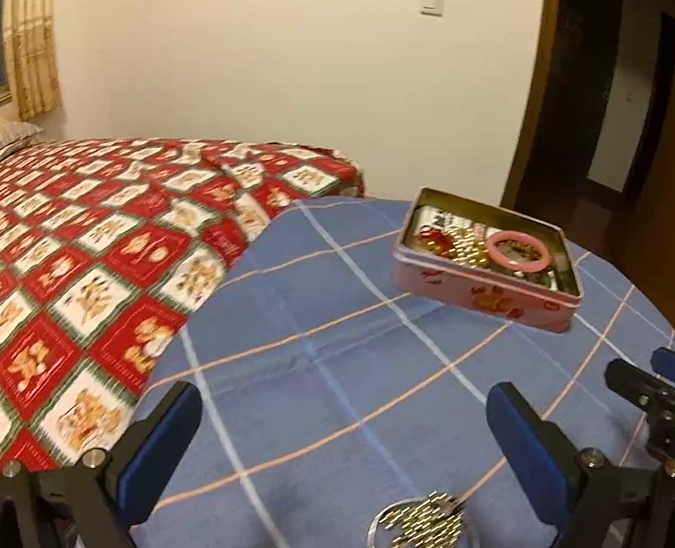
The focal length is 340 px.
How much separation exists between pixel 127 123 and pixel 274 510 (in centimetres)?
230.8

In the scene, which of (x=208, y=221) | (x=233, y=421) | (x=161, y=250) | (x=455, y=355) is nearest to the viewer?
(x=233, y=421)

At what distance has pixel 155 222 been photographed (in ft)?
1.316

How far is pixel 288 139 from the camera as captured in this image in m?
1.537

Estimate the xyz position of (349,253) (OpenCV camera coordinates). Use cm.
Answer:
(1.3, -2.3, 37.4)

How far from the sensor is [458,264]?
299 millimetres

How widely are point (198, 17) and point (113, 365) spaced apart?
1.759m

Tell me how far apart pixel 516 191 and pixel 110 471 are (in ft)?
5.210

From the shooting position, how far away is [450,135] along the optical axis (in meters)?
1.300

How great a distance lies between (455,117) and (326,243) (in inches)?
46.14

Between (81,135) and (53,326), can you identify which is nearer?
(53,326)

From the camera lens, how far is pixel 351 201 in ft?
1.552

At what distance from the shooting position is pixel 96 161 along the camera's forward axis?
2.198 feet

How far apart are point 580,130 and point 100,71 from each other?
361.5 cm

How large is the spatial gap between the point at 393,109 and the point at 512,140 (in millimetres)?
515

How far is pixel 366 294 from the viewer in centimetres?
32.7

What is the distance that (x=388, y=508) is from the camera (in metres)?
0.169

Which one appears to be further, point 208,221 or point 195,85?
point 195,85

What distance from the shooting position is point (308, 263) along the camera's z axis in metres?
0.352

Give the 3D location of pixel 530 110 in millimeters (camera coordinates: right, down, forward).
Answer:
(774, -671, 1108)

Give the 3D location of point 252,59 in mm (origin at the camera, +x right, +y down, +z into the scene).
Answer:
(-397, -1001, 1335)

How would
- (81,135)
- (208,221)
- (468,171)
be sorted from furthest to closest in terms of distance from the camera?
(81,135) > (468,171) > (208,221)

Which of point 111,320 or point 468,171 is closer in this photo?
point 111,320
